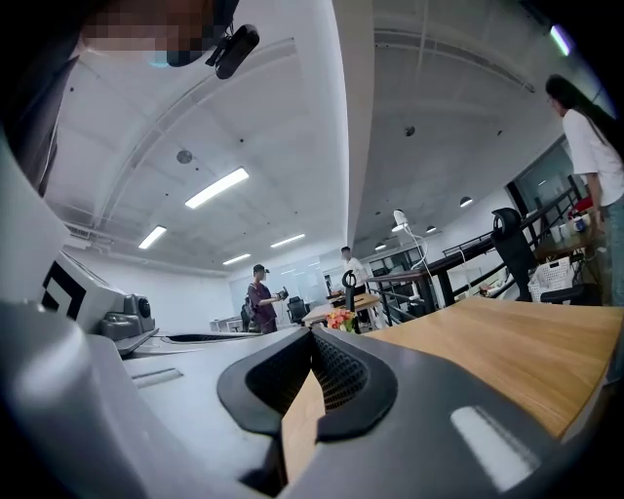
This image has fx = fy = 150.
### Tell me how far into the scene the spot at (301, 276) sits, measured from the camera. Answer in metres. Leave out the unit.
5.33

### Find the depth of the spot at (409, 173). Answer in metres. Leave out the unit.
3.33

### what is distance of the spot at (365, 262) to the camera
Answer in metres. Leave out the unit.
6.37

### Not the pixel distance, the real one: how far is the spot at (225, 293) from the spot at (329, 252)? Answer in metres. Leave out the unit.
4.69

